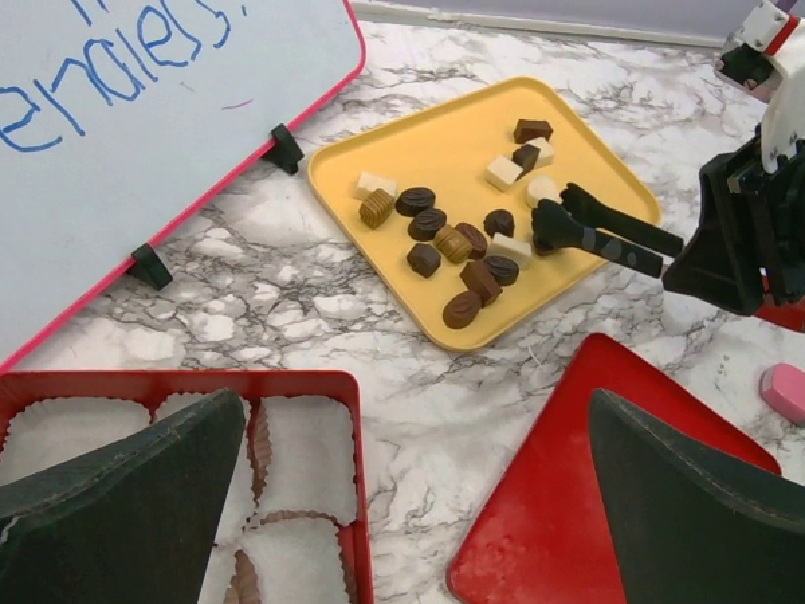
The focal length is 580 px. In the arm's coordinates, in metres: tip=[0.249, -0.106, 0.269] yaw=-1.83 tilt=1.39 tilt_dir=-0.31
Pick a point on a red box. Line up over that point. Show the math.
Red box: at (23, 388)
Where the gripper would land: (317, 551)
Offset right in the picture: about -0.173 m
Offset up in the picture: about 0.076 m
Picture right, in the arm's axes = (cos(yaw), sin(yaw)) = (cos(-1.83), sin(-1.83)) = (-0.256, -0.967)
Picture up, in the arm's axes = (-sin(yaw), cos(yaw)) = (0.967, -0.256)
Move = offset right * picture right + offset up * picture up = -0.173 * (-0.256, -0.967) + 0.076 * (0.967, -0.256) = (0.118, 0.148) m
Target = tip + move = (0.249, -0.106) + (0.118, 0.148) = (0.367, 0.042) m
Distance to move = sqrt(0.118^2 + 0.148^2) = 0.189 m
Lined up before moving (within 0.02 m)? 0.189 >= 0.02, so no
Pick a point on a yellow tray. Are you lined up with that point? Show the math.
Yellow tray: at (434, 148)
Where the gripper would land: (317, 551)
Offset right in the picture: about 0.075 m
Offset up in the picture: about 0.363 m
Picture right, in the arm's axes = (cos(yaw), sin(yaw)) = (cos(-1.83), sin(-1.83)) = (-0.256, -0.967)
Picture up, in the arm's axes = (-sin(yaw), cos(yaw)) = (0.967, -0.256)
Move = offset right * picture right + offset up * picture up = 0.075 * (-0.256, -0.967) + 0.363 * (0.967, -0.256) = (0.332, -0.165) m
Target = tip + move = (0.249, -0.106) + (0.332, -0.165) = (0.581, -0.271) m
Distance to move = sqrt(0.332^2 + (-0.165)^2) = 0.371 m
Lined up (within 0.02 m)? 0.371 >= 0.02, so no
